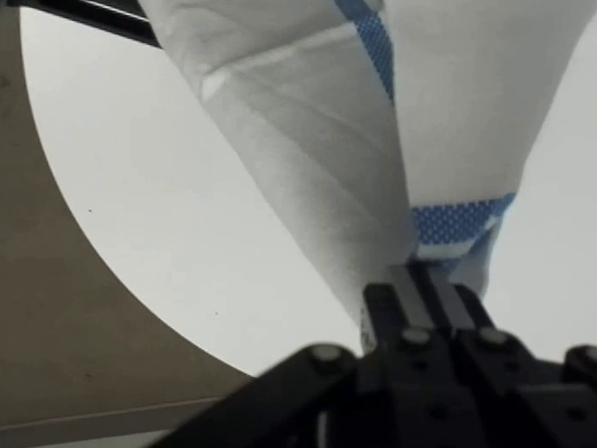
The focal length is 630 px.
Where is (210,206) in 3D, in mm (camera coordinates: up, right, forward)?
(20, -100, 726)

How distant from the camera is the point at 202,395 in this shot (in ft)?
6.75

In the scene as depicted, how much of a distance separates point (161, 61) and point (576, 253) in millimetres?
508

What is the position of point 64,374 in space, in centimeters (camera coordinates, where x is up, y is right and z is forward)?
(-49.2, -76.5, 205.7)

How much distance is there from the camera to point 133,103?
0.66 m

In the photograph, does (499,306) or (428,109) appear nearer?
(428,109)

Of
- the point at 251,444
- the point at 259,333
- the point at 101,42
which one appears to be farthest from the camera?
the point at 259,333

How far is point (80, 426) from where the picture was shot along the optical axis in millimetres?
2181

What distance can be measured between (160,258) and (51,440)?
1742 mm

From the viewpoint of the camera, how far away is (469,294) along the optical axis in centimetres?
15.1

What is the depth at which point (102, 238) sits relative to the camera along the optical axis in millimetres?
759

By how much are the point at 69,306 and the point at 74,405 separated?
48.3cm

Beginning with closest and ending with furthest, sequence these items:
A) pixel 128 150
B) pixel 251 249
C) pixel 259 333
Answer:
pixel 128 150 < pixel 251 249 < pixel 259 333

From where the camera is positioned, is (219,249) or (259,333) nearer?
(219,249)

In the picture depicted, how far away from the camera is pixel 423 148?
7.02 inches

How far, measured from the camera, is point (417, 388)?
0.346 ft

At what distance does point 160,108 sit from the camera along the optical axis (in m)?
0.66

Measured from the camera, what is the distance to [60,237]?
1.70m

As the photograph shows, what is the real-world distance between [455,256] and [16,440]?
2.43 m

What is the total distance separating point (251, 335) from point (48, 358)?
1.41 meters

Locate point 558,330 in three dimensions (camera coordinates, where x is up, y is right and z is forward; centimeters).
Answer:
(-13.6, 33.3, 80.9)

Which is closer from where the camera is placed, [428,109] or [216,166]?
[428,109]

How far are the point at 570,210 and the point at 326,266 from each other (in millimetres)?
593
